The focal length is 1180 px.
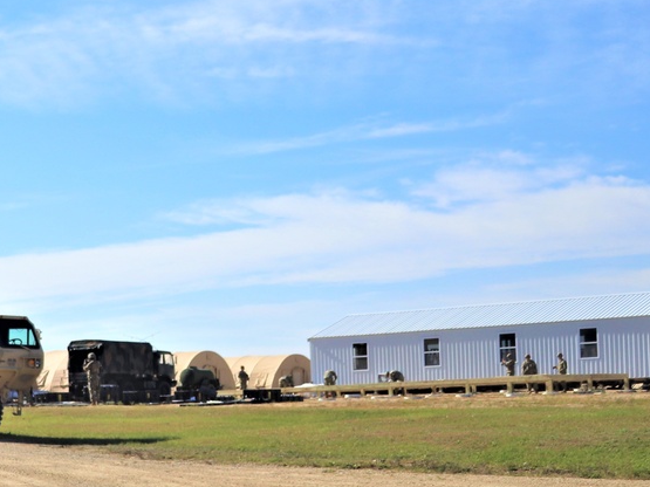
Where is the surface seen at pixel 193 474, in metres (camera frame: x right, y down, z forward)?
(-1.98, 3.51, 17.64)

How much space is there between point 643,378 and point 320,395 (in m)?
11.9

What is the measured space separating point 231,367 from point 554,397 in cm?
4319

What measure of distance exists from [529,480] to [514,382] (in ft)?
70.7

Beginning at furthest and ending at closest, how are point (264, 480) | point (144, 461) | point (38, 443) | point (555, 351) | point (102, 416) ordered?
point (555, 351), point (102, 416), point (38, 443), point (144, 461), point (264, 480)

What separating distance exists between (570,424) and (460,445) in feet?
12.4

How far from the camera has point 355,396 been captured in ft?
144

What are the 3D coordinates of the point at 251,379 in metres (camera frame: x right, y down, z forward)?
(-4.47, 8.29, 71.15)

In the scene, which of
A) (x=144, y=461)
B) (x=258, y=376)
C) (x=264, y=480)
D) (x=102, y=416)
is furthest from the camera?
(x=258, y=376)

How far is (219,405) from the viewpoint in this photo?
3801 cm

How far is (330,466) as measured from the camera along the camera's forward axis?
1881 centimetres

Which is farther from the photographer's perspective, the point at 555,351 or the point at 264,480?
the point at 555,351

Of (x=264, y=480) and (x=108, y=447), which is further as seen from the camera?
(x=108, y=447)

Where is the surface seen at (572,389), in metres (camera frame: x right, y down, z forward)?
(8.51, 5.05, 41.35)

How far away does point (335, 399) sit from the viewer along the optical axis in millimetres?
39022

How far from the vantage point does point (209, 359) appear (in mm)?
68676

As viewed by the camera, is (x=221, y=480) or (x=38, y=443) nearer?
(x=221, y=480)

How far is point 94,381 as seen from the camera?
1886 inches

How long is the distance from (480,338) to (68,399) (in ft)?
58.0

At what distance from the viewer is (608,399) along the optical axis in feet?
101

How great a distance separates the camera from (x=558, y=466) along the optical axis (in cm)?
1779

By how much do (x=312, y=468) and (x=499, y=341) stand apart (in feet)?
98.2

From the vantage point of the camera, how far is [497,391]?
40873 mm
